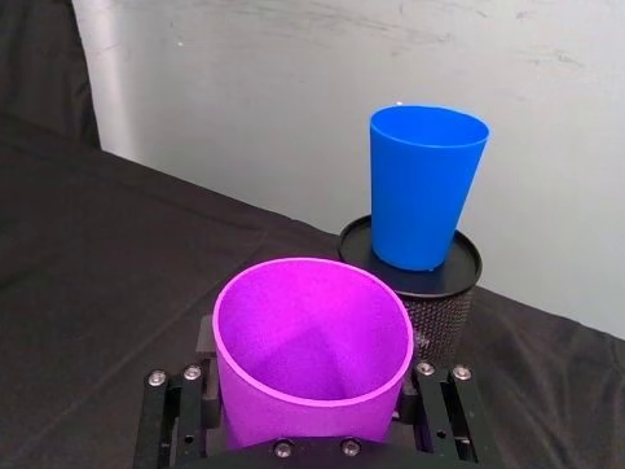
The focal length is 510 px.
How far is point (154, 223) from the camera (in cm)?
50.3
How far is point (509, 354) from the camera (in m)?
0.357
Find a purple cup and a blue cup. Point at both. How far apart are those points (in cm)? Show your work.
Purple cup: at (315, 341), depth: about 16.3 cm
Blue cup: at (427, 147), depth: about 24.8 cm
Offset in the image plane: about 9.1 cm
Depth offset = 24.8 - 16.3 = 8.5 cm
Straight-line distance = sqrt(offset in the image plane^2 + depth offset^2) = sqrt(9.1^2 + 8.5^2) = 12.5 cm
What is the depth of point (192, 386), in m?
0.138
